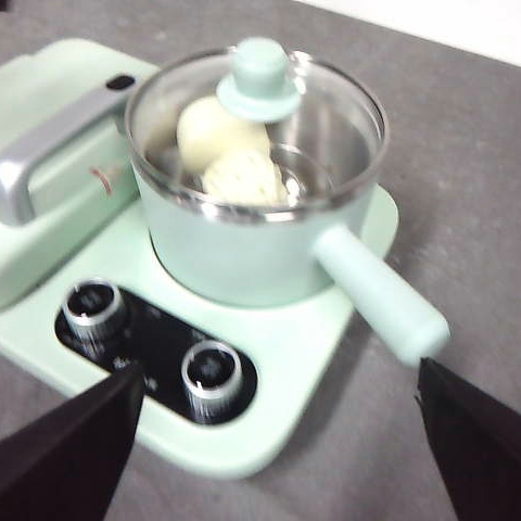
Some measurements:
Along the viewing direction, how far away is the ridged bun seen at (x=242, y=177)?
Answer:
29.8 centimetres
Along the viewing direction, how far away is the smooth bun seen at (x=213, y=129)?
Answer:
32.2 centimetres
can u tell if the ridged bun seen at (x=242, y=177) is left or right of gripper
Answer:
left
Is the smooth bun seen at (x=213, y=129) located at the right of the gripper, in this picture? Yes or no?
Answer:
no
